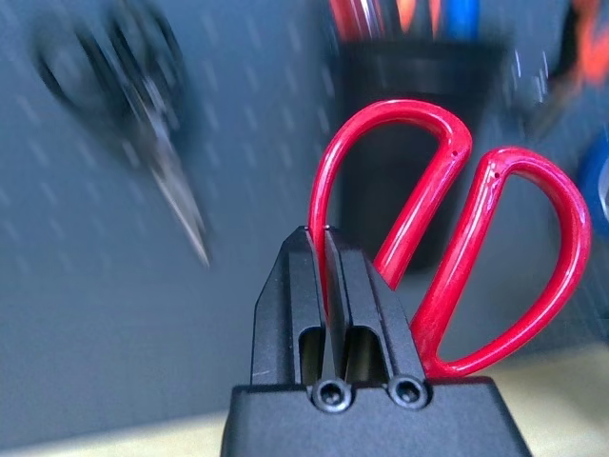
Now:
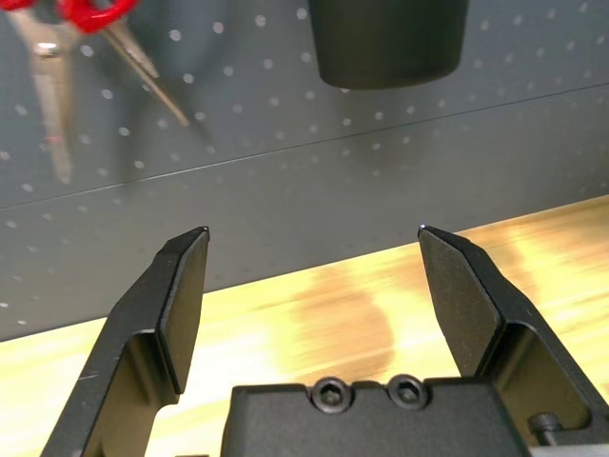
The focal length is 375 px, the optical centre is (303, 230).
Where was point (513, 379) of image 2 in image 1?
on the gripper
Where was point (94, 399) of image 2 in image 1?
on the gripper
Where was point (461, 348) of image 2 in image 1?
on the gripper
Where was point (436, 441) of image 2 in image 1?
on the gripper
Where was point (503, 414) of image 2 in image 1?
on the gripper
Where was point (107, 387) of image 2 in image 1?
on the gripper
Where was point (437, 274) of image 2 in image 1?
on the gripper
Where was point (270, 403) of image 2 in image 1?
on the gripper
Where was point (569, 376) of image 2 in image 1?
on the gripper
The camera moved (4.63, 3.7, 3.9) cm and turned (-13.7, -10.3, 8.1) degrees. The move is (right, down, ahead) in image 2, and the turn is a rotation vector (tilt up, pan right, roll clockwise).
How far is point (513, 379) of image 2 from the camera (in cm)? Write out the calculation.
In image 1: it moves with the camera, so can't triangulate
Estimated depth ~ 8.6 cm
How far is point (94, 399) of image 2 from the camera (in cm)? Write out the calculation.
In image 1: it moves with the camera, so can't triangulate
Estimated depth ~ 6.8 cm
